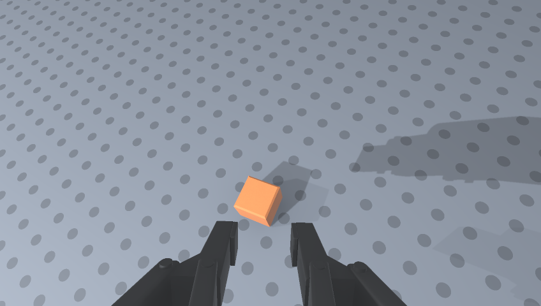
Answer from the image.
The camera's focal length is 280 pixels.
At what distance from the camera does the block at column 258, row 201 appear?
=> ~20.8 cm
Find the depth of the point at column 187, row 90.
=> ~30.3 cm
What's the range from the camera to the point at column 108, row 273?
=> ~22.3 cm
